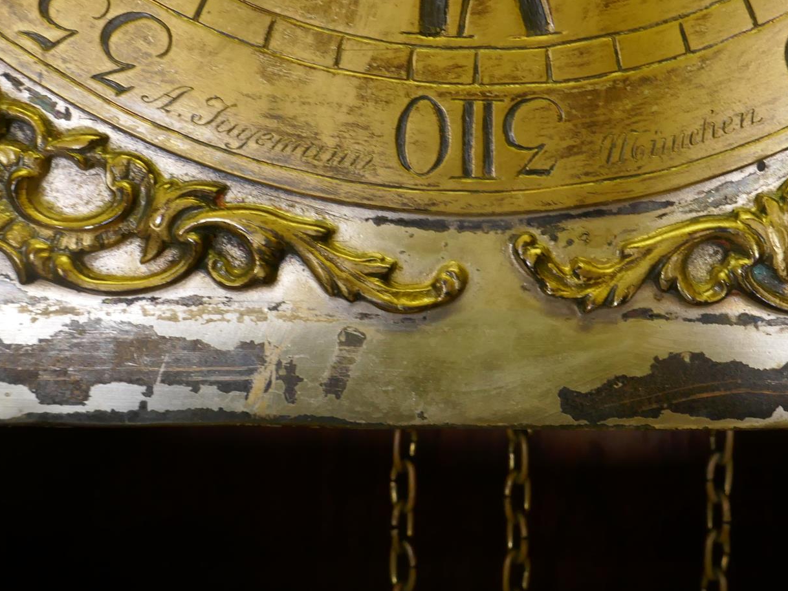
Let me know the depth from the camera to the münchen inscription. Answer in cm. 24.1 centimetres
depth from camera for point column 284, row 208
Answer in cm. 24.0 centimetres
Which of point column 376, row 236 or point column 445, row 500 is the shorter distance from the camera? point column 376, row 236
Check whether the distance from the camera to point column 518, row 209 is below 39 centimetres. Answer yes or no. yes
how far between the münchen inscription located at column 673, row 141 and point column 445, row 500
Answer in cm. 9.2 centimetres
